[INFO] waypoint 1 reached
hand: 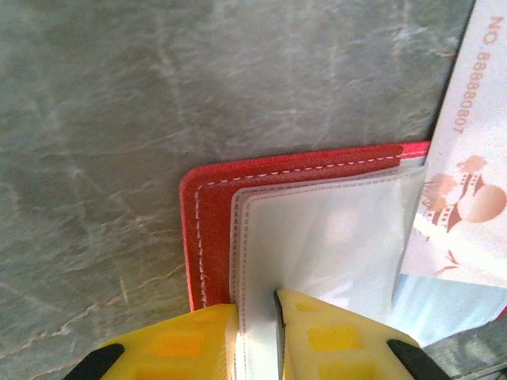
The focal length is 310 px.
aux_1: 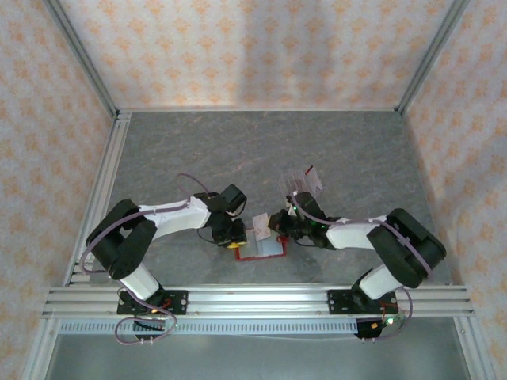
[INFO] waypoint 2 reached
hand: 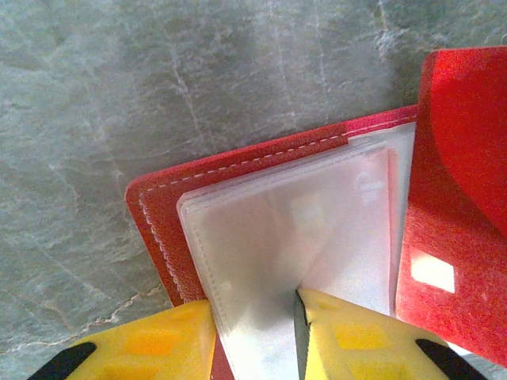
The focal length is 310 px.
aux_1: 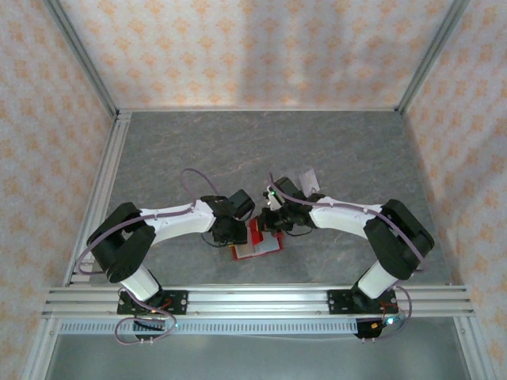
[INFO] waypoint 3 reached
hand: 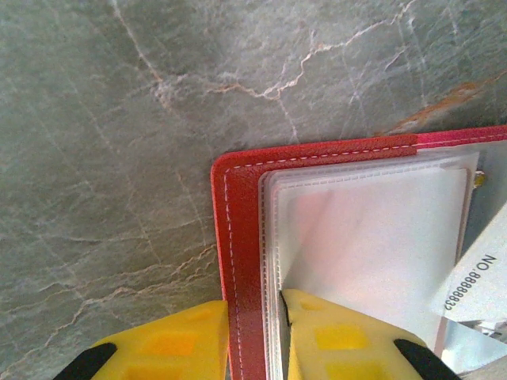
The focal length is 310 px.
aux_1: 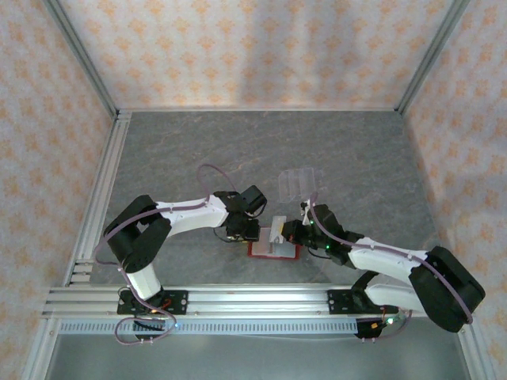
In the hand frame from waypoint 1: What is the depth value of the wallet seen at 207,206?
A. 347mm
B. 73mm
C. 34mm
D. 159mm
B.
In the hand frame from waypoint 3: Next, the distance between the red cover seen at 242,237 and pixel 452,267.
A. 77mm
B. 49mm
A.
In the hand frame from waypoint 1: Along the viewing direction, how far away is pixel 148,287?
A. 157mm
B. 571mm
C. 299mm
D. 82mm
D.
